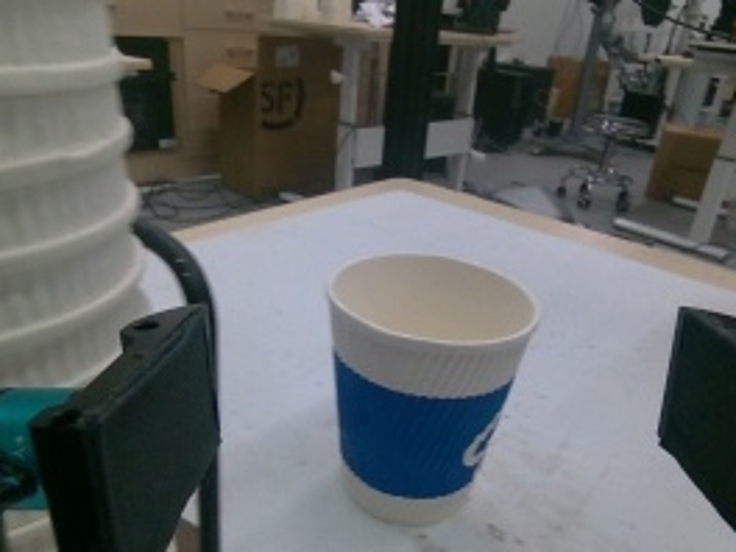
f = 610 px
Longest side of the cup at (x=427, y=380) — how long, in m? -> 0.106 m.
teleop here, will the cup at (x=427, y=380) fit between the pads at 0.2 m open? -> Yes.
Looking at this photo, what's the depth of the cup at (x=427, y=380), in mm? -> 203 mm.
